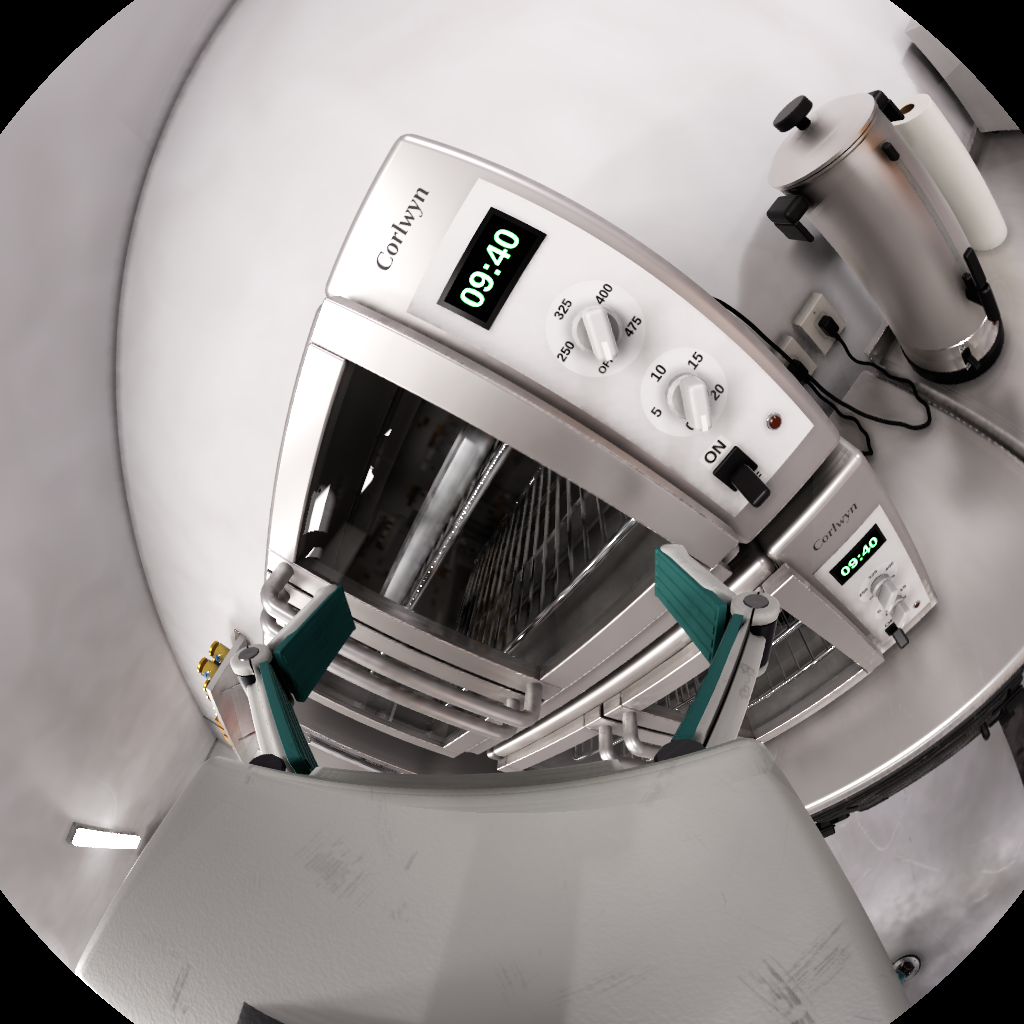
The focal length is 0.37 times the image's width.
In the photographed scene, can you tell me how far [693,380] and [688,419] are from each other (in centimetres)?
2.1

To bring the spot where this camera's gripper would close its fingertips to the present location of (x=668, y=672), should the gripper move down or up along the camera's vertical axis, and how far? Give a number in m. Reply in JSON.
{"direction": "down", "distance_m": 0.098}

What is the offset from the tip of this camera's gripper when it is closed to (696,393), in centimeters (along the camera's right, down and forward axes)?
(8.9, -8.9, -1.6)

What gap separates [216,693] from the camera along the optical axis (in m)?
1.07

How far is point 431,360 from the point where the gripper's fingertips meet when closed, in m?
0.11

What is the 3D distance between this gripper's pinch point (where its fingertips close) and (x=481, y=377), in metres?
0.10

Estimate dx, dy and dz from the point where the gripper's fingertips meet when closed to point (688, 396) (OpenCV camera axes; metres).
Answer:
(0.087, -0.089, -0.012)

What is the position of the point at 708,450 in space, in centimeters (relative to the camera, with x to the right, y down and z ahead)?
(11.0, -3.4, 19.3)

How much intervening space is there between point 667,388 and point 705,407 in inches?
1.00

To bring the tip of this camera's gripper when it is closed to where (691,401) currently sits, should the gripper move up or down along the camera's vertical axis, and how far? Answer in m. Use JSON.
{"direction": "up", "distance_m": 0.086}

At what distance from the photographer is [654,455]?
0.656 ft

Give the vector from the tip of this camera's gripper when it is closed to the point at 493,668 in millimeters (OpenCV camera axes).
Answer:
(-8, 91, 126)

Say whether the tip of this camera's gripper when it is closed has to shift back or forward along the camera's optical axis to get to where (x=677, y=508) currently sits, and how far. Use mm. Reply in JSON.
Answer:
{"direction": "forward", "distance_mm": 28}

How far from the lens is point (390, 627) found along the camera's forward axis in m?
0.28

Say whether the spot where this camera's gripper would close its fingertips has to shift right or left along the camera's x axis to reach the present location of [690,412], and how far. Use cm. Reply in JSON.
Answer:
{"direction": "right", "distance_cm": 9.0}

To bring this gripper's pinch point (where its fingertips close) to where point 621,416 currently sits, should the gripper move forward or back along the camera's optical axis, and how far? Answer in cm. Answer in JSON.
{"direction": "forward", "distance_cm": 2.2}

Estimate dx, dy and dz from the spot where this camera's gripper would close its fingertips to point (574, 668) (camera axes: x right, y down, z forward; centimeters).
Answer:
(5.6, 8.8, 11.5)

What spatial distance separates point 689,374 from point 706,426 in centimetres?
2.8

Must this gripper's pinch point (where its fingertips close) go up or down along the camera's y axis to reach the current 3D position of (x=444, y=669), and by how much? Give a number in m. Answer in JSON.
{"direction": "down", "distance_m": 0.098}

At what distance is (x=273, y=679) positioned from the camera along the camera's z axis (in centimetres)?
9.7
